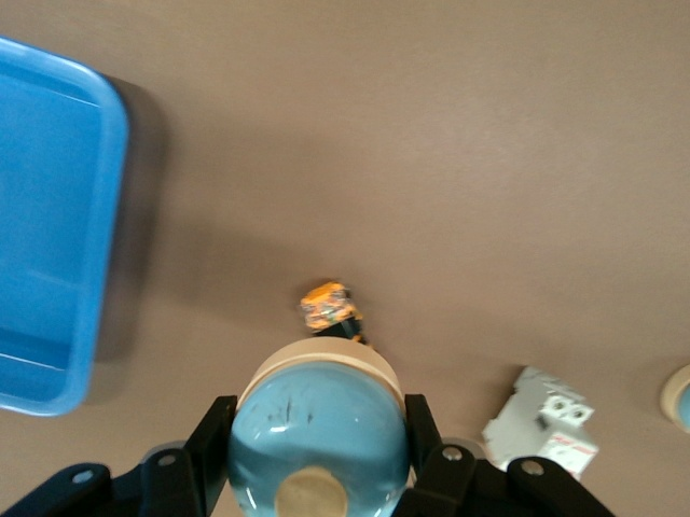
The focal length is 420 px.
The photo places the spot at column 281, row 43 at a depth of 274 millimetres.
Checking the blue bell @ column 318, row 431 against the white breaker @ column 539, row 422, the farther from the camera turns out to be the white breaker.
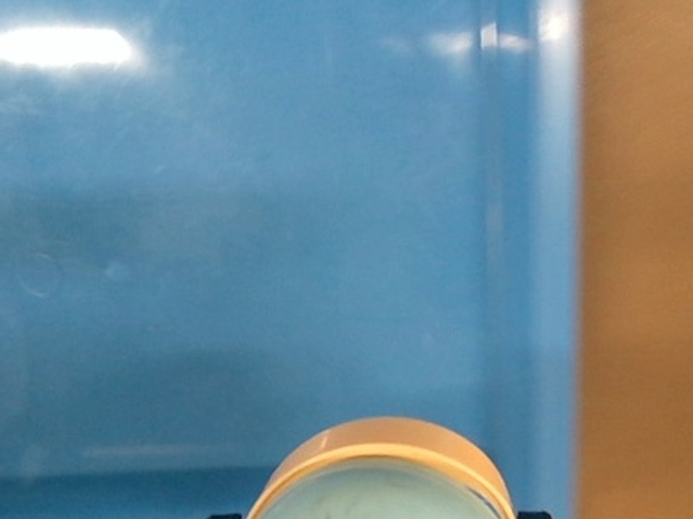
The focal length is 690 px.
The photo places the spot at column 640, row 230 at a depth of 252 millimetres.
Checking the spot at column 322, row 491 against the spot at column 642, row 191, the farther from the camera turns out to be the spot at column 642, row 191.
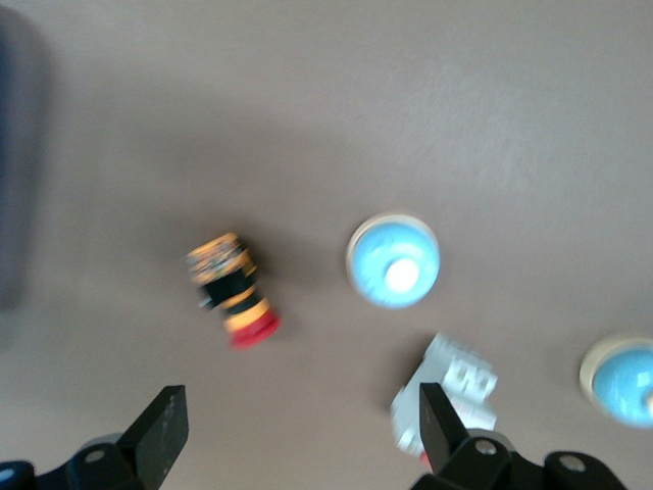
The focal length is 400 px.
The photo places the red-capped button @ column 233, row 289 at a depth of 269 millimetres.
